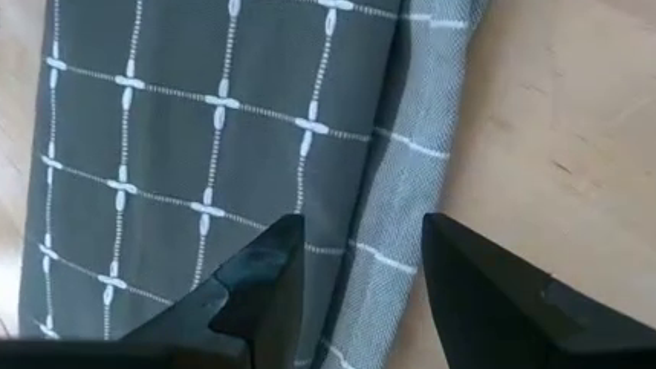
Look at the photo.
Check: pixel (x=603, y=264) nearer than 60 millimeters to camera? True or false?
false
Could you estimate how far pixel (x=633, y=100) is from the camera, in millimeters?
120 millimeters
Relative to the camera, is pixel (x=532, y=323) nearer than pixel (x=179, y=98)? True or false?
true
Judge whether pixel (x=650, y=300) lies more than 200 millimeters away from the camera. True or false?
false
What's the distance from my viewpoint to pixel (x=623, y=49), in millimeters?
120 millimeters
